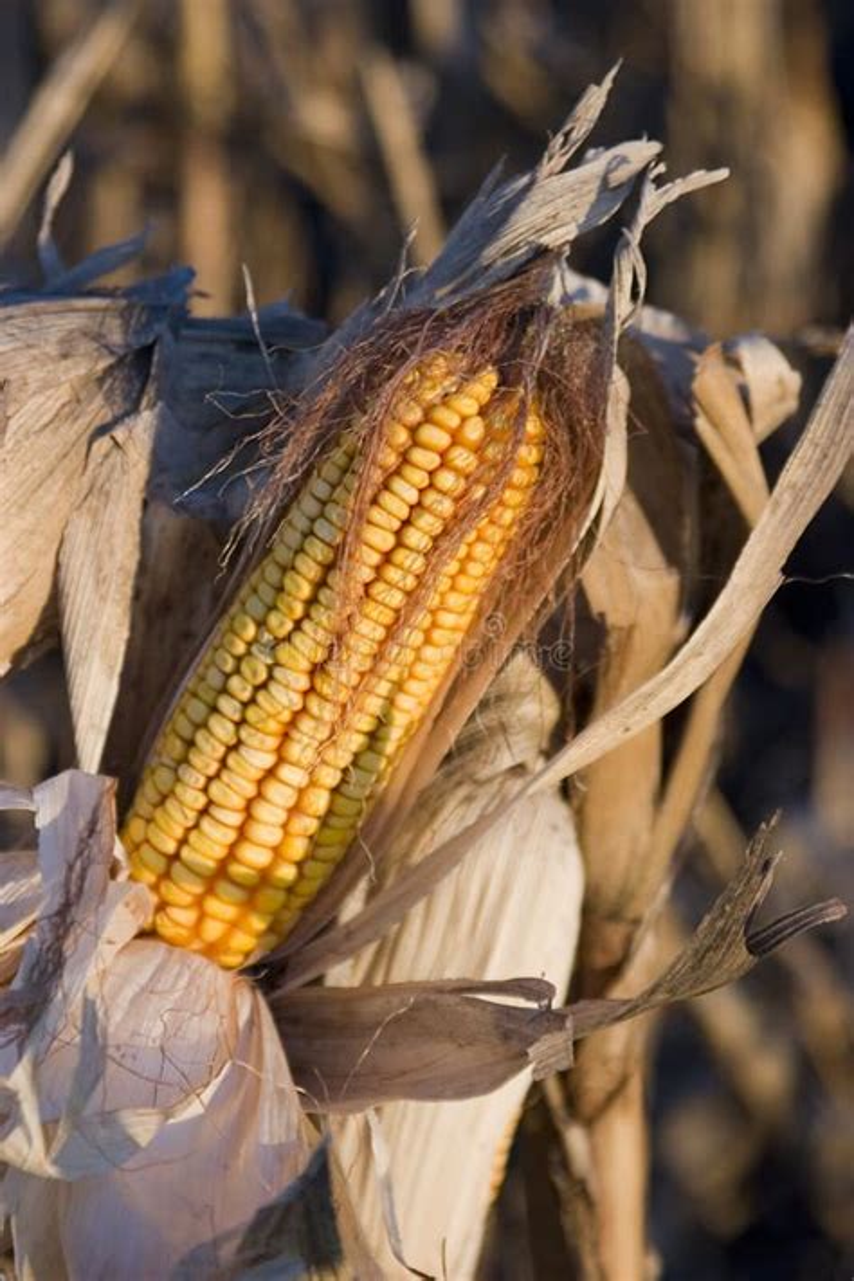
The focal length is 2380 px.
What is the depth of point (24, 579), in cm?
57.9
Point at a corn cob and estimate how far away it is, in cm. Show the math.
Location: (321, 687)
Edges: (170, 941), (489, 373)
Size in pixels = sqrt((489 - 170)**2 + (941 - 373)**2) = 651 px
Actual size ~ 14.9 cm
Distance = focal length * actual size / size in pixels = 2380 * 14.9 / 651 = 54.5 cm
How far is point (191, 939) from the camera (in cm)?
56.1
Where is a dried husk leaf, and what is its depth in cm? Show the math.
Location: (103, 575)
Edges: (81, 766), (150, 395)
Size in pixels = sqrt((150 - 81)**2 + (766 - 395)**2) = 377 px
Actual size ~ 9.2 cm
Distance = focal length * actual size / size in pixels = 2380 * 9.2 / 377 = 58.1 cm
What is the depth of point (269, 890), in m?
0.56
